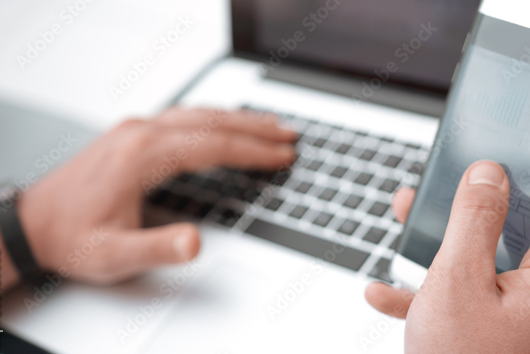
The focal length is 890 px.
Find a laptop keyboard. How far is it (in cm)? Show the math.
Pixel: (311, 196)
Edges: (149, 200), (418, 183)
Size in pixels = sqrt((418 - 149)^2 + (200 - 183)^2) = 270 px
Real size ≈ 17.0 cm
Depth = focal length * real size / size in pixels = 890 * 17.0 / 270 = 56.0 cm
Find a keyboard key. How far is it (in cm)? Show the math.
Pixel: (308, 244)
Edges: (250, 225), (363, 262)
Size in pixels = sqrt((363 - 250)^2 + (262 - 225)^2) = 119 px
Real size ≈ 7.1 cm
Depth = focal length * real size / size in pixels = 890 * 7.1 / 119 = 53.1 cm
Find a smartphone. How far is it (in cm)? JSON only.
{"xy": [510, 119], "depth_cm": 46.1}
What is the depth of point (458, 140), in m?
0.48
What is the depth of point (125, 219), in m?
0.56
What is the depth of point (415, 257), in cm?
48.3
